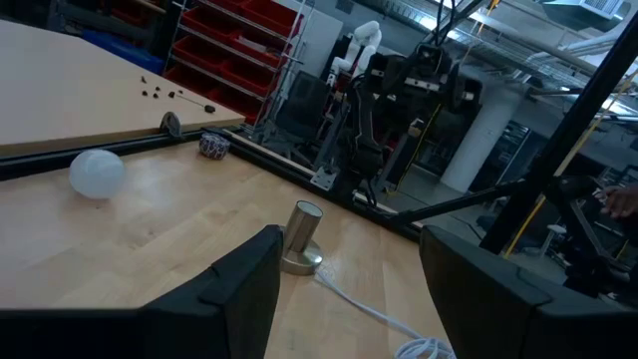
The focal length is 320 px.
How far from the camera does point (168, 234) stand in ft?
1.250

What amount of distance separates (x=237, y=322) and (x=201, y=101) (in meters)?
1.209

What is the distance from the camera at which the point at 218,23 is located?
314.6 cm

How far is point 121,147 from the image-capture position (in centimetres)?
52.0

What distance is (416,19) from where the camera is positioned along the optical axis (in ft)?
15.391

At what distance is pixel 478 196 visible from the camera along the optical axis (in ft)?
2.393

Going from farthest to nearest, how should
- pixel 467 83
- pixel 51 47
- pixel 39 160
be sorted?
pixel 51 47, pixel 467 83, pixel 39 160

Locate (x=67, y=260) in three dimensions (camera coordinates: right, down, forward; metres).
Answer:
(-0.224, 0.069, 0.281)

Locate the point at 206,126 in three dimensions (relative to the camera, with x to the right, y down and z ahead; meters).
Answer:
(-0.330, -0.162, 0.925)

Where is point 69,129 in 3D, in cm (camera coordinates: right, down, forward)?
(-39.8, -8.4, 50.3)

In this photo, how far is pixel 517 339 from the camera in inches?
2.43

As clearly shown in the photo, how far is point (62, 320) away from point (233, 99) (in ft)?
11.082

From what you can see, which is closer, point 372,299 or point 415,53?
point 372,299

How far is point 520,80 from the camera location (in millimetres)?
4796

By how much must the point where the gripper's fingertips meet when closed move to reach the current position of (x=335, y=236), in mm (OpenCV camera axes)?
(15, 80, 482)

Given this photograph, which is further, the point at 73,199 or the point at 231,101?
the point at 231,101

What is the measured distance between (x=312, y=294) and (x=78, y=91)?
0.664 meters

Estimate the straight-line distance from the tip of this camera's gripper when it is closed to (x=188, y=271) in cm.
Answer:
28.4

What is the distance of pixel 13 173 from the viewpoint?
0.354 m

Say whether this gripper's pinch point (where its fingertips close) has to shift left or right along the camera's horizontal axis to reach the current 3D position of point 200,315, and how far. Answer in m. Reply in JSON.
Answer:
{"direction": "left", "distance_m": 0.029}

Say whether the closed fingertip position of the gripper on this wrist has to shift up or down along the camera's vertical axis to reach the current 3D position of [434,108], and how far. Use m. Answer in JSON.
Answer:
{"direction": "up", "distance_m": 0.147}

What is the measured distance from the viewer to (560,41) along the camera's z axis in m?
4.030

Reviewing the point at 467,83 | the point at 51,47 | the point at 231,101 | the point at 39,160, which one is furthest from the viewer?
the point at 231,101

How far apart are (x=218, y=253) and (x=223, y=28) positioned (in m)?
3.302

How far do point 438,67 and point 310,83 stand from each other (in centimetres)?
310.8

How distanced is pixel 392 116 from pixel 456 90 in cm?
14.4

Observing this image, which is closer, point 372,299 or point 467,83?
point 372,299
